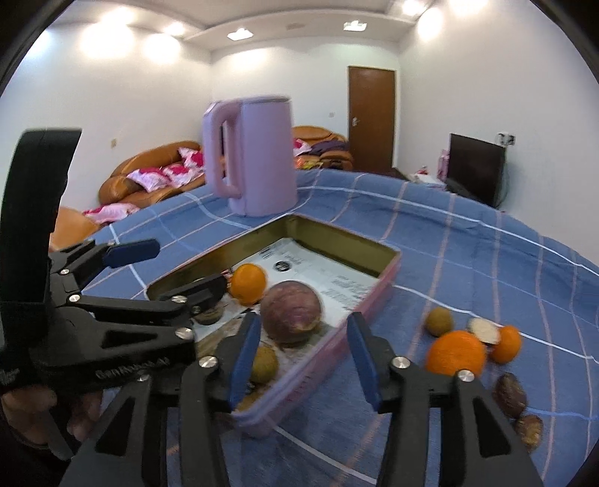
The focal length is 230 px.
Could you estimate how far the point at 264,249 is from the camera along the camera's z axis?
27.5 centimetres

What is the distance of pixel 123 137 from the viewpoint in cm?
189.7

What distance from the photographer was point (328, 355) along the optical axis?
0.441 feet

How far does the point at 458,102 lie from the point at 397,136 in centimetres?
228.4

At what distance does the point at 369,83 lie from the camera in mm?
3124

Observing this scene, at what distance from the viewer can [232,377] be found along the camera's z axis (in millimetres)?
70

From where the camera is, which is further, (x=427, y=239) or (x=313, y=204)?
(x=313, y=204)

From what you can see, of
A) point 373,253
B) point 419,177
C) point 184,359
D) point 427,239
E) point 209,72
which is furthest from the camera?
point 209,72

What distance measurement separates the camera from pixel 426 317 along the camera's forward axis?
7.59 inches

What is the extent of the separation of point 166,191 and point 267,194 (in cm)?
187.9

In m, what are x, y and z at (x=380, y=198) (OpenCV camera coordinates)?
(0.133, -0.100, 0.365)

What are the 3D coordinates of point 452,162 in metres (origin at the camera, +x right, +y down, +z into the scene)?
(1.307, -0.833, 1.565)

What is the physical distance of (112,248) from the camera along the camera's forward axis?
13.3cm

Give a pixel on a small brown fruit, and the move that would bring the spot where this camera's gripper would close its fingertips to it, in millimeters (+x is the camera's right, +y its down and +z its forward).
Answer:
(439, 321), offset (118, 19, 38)

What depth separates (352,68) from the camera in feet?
9.851

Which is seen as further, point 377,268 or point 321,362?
point 377,268

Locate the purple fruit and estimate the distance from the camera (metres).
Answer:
(292, 312), 0.155 metres

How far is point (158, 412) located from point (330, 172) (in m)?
0.462

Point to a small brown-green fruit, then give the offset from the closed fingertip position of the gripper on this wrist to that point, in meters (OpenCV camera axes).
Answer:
(264,363), offset (-0.026, 0.034, 0.011)

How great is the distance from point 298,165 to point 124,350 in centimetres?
215.2
